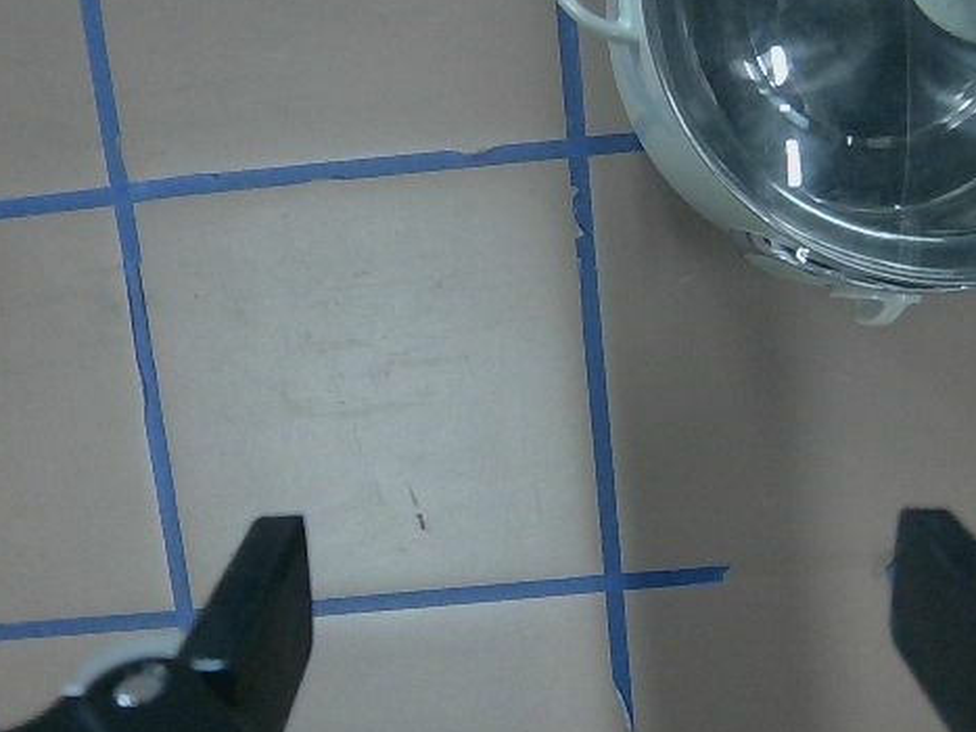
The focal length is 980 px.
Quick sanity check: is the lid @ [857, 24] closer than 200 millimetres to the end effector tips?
No.

